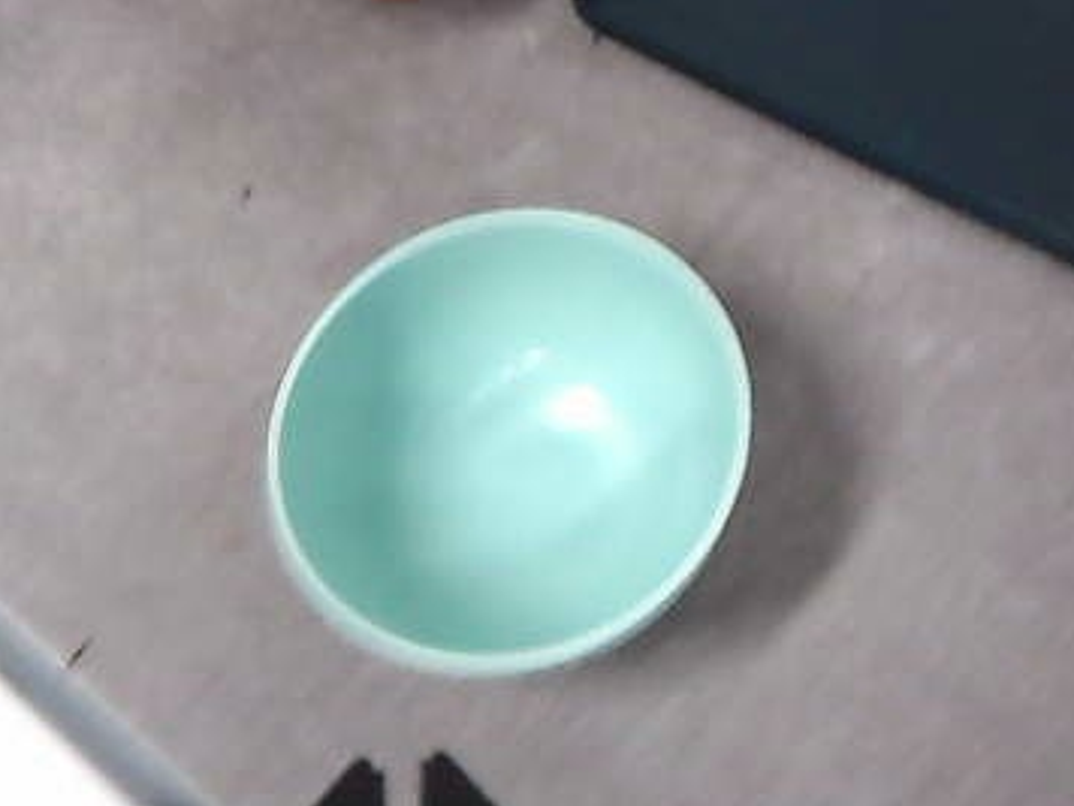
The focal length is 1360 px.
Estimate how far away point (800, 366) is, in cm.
37.2
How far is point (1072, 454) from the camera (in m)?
0.342
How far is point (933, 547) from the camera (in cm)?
34.4
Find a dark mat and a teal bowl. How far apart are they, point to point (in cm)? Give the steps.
Dark mat: pixel (1006, 28), depth ≈ 38.6 cm
Teal bowl: pixel (511, 442), depth ≈ 38.8 cm
Gap across the image ≈ 18.1 cm
Depth gap = 38.8 - 38.6 = 0.2 cm
Total distance = √(gap across the image² + depth gap²) = √(18.1² + 0.2²) = 18.1 cm
